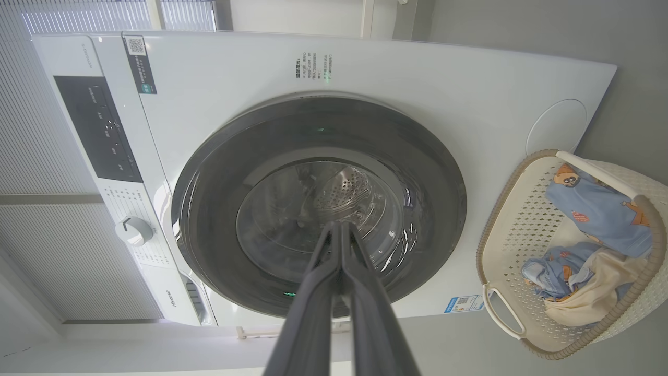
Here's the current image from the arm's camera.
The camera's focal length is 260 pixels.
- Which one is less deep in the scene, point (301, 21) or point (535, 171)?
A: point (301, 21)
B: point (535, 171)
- B
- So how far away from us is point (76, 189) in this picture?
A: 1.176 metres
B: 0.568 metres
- B
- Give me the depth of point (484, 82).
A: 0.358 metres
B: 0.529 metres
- A
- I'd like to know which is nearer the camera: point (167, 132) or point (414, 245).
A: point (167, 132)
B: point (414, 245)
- A
